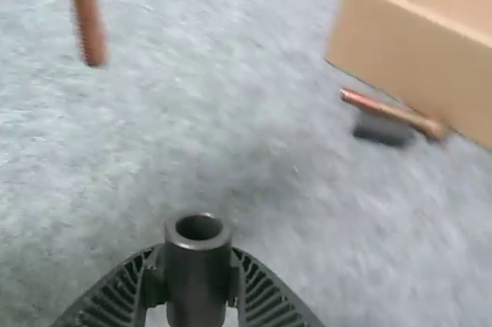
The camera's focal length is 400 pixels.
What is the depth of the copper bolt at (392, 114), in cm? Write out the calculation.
Physical size ~ 7.5 cm
Edge pixels: (340, 95), (446, 134)
Size in the image = sqrt((446 - 340)**2 + (134 - 95)**2) = 113 px
Depth = focal length * physical size / size in the image = 400 * 7.5 / 113 = 26.5 cm
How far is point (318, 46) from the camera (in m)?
0.328
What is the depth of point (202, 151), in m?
0.274
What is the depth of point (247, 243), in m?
0.239
